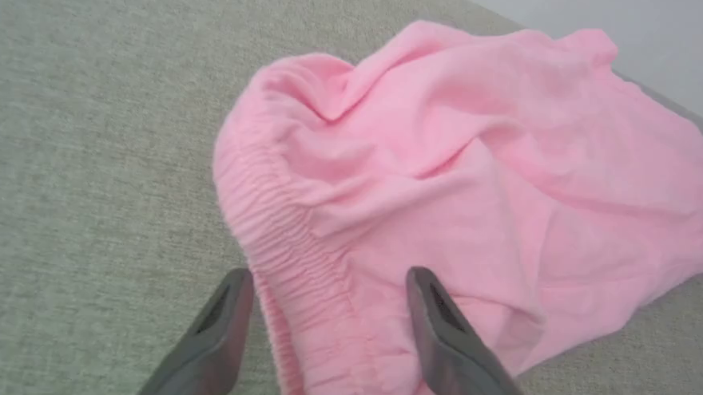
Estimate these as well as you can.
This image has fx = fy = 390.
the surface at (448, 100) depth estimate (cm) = 14
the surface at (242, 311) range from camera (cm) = 9
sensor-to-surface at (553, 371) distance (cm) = 15
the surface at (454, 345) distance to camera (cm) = 8
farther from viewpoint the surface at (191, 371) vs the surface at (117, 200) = surface at (117, 200)
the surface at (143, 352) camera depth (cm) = 10
